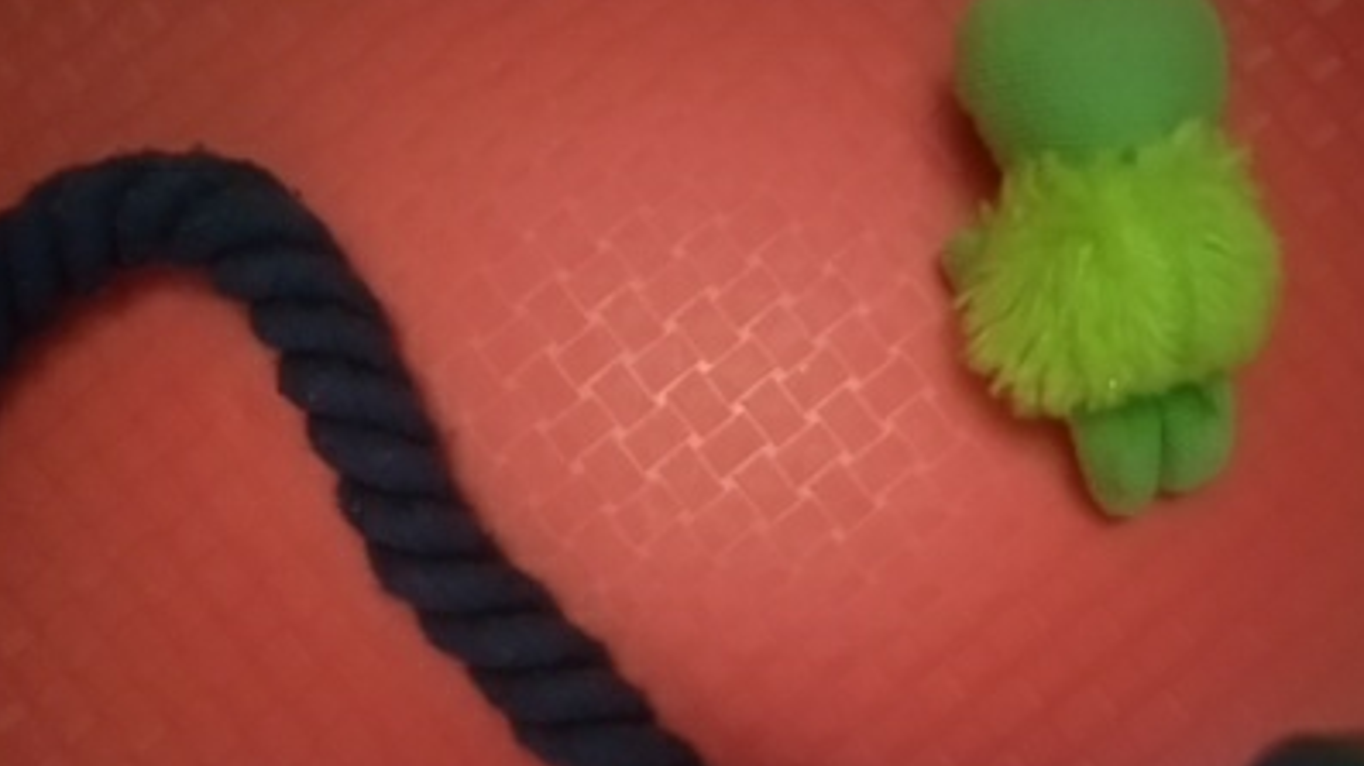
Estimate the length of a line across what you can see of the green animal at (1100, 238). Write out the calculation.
Real size ≈ 4.4 cm
Endpoints: (950, 278), (1256, 198)
Apparent size = √((1256 − 950)² + (278 − 198)²) = 316 px
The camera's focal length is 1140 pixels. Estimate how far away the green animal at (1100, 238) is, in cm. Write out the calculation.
Depth = focal length × real size ÷ apparent size = 1140 × 4.4 ÷ 316 = 15.9 cm
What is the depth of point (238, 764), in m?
0.173
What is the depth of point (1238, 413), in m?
0.178
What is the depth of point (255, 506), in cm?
17.5
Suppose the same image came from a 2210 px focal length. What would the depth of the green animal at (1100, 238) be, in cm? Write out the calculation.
Depth = focal length × real size ÷ apparent size = 2210 × 4.4 ÷ 316 = 30.8 cm
